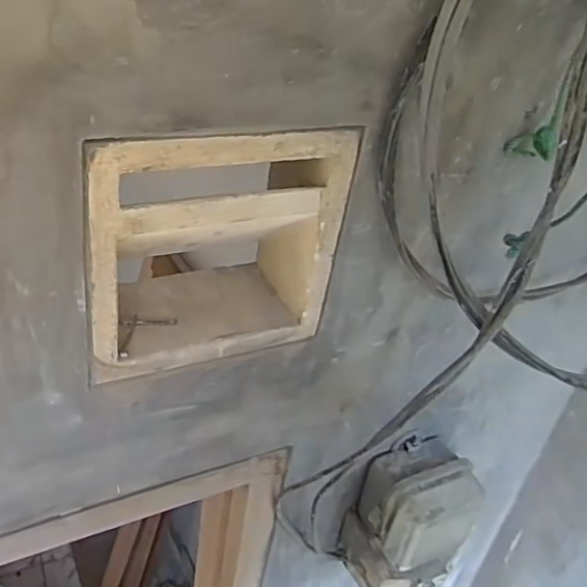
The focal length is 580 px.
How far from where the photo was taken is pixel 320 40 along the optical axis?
362 millimetres

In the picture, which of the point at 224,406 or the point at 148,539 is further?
the point at 148,539

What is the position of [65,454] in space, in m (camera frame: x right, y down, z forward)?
(-0.189, 0.133, 0.486)

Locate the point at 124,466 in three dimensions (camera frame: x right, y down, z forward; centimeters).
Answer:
(-15.3, 15.5, 53.6)

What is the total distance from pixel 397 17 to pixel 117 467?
17.13 inches

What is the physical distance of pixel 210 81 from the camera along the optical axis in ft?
1.13

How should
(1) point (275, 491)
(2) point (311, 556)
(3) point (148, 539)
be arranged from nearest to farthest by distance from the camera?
(1) point (275, 491) < (2) point (311, 556) < (3) point (148, 539)

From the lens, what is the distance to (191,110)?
0.35 metres

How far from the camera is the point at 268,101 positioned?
1.222 ft

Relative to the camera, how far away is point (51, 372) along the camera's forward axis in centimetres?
42.5

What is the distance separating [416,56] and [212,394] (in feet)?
1.06

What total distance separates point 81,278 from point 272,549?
1.632 feet

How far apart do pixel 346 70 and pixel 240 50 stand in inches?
3.14

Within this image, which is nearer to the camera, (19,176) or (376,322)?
(19,176)

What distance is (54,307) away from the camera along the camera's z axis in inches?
15.43

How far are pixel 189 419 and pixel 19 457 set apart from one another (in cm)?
14.3

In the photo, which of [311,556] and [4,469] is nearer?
[4,469]

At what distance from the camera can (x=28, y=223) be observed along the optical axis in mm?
347

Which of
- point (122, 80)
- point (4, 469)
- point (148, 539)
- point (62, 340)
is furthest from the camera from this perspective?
point (148, 539)

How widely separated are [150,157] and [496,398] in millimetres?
580

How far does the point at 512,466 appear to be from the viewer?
93.6 centimetres

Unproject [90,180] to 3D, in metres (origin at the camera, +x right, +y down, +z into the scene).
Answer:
(-0.125, -0.069, 0.348)

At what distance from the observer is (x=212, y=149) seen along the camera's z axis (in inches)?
14.75
